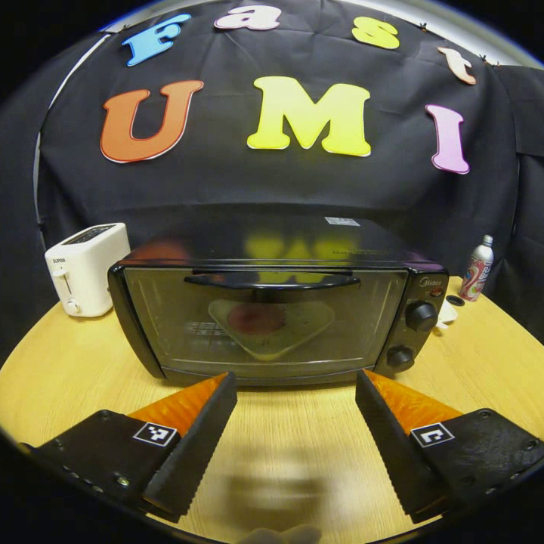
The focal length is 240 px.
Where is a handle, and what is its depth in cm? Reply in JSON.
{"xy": [295, 280], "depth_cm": 18.0}
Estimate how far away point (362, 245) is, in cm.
24.3
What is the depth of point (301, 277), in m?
0.182
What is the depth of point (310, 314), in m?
0.209
